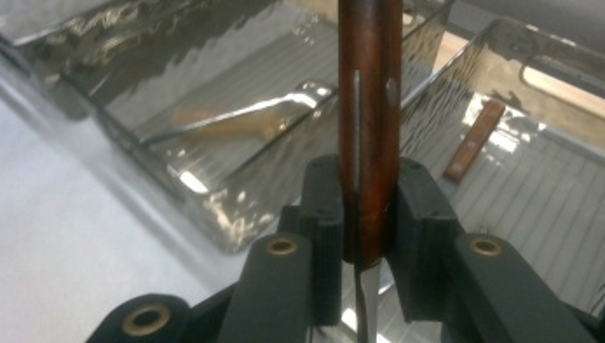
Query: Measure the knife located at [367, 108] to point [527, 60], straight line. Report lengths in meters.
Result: Around 0.272 m
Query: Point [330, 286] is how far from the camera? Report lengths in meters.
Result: Around 0.074 m
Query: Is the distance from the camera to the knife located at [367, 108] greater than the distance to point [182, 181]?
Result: Nope
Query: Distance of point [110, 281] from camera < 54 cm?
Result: Yep
